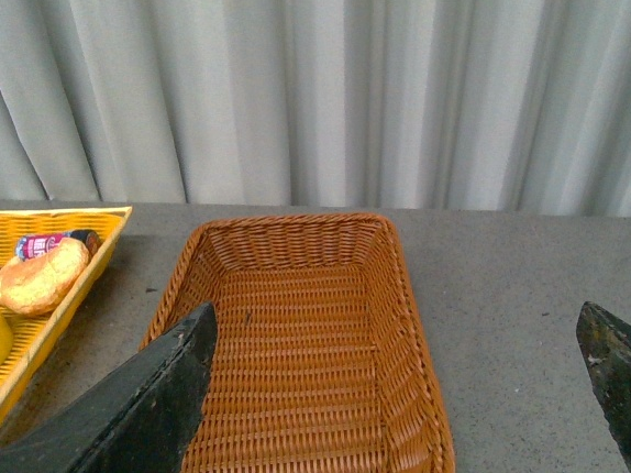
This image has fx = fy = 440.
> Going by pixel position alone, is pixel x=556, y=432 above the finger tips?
No.
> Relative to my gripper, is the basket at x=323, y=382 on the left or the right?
Left.
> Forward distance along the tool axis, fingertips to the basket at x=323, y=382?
192 mm.
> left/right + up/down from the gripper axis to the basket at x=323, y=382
35 mm left / 262 mm down.
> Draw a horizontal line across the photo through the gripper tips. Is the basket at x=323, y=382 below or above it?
Below.
